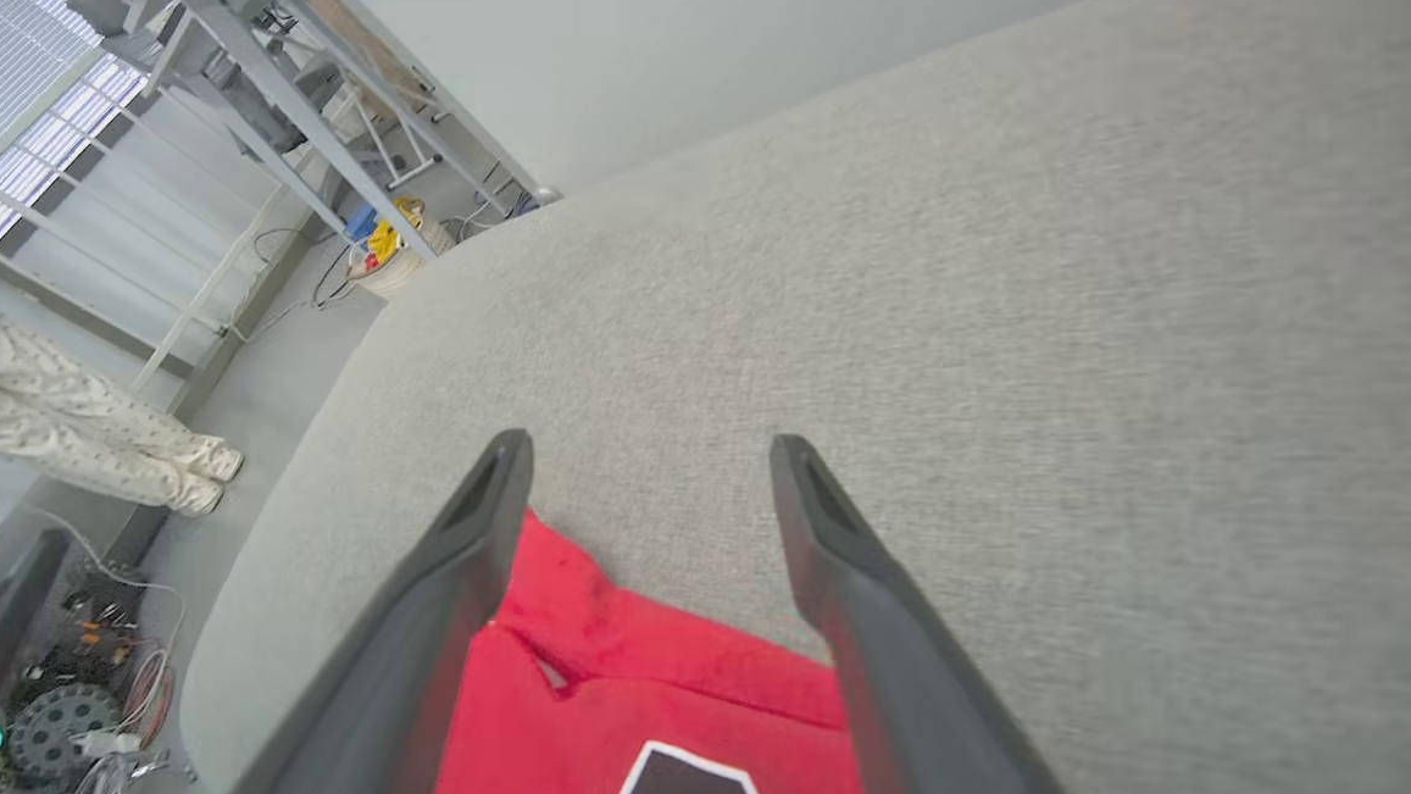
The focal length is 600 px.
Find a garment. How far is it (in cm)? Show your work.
Location: (21, 404)
Opposite edges: (60, 477), (103, 376)
Size in the image = √((103 - 60)² + (477 - 376)²) = 110 px
Physical size ≈ 31.7 cm
Distance from the camera = focal length × physical size / size in the image = 600 × 31.7 / 110 = 172.9 cm
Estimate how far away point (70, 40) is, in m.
2.613
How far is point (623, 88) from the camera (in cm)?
65.2
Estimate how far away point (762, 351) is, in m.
0.252
